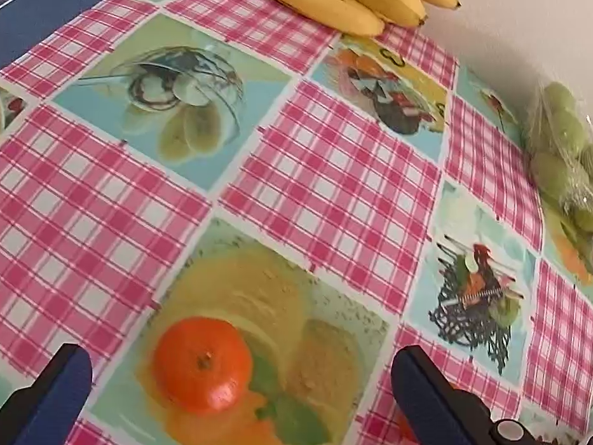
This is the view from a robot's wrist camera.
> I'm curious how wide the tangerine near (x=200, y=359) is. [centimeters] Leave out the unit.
3.9
